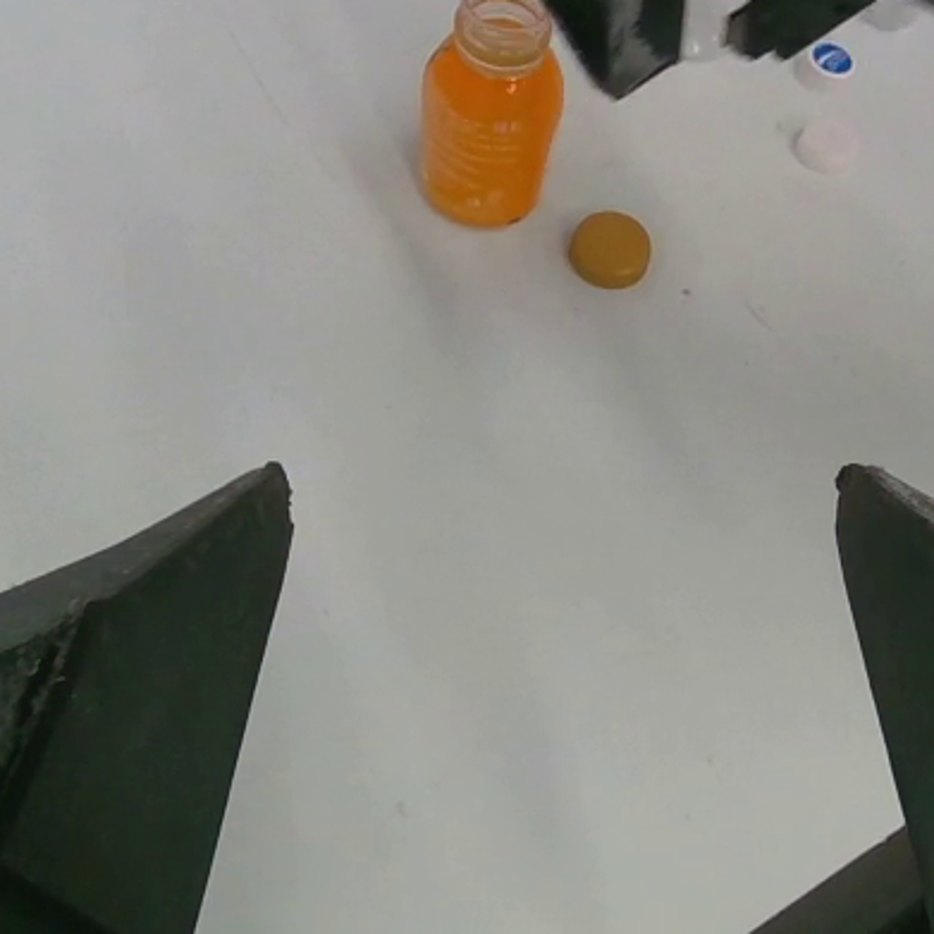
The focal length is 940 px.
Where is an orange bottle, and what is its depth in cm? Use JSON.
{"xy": [493, 101], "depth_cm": 39.8}
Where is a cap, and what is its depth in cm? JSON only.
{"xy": [827, 65], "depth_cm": 54.6}
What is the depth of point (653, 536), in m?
0.406
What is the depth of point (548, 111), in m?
0.416
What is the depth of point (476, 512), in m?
0.398
